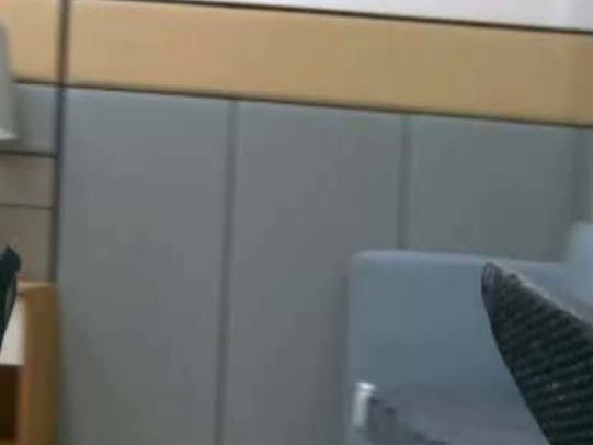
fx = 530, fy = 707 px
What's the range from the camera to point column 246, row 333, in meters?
around 1.73 m

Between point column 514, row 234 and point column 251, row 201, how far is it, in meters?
around 0.86 m

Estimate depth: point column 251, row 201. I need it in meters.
around 1.75 m

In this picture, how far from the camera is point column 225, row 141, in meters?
around 1.75 m

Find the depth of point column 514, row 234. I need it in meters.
around 1.87 m

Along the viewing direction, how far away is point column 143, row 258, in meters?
around 1.68 m

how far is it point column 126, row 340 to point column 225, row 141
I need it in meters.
around 0.58 m

